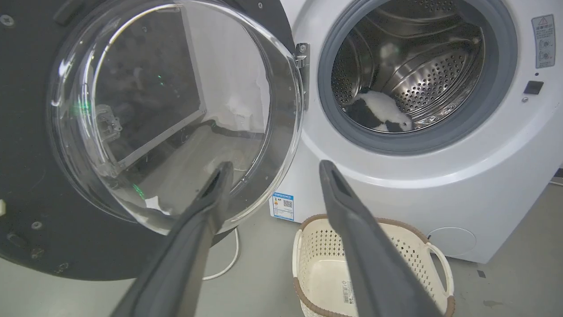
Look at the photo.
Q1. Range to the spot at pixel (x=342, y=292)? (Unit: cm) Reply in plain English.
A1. The spot at pixel (x=342, y=292) lies at roughly 54.5 cm from the camera.

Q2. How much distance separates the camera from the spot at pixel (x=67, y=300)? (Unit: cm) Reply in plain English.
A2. Measured from the camera, the spot at pixel (x=67, y=300) is 55.7 cm away.

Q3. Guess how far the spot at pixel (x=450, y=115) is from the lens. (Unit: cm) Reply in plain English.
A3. The depth of the spot at pixel (x=450, y=115) is 45.2 cm.

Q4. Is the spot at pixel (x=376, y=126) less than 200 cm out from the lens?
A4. yes

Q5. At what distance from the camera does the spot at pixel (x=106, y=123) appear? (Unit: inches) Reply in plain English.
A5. The spot at pixel (x=106, y=123) is at a depth of 8.0 in.

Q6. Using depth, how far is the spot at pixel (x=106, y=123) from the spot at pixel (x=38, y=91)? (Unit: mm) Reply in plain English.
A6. The distance separating the spot at pixel (x=106, y=123) and the spot at pixel (x=38, y=91) is roughly 54 mm.

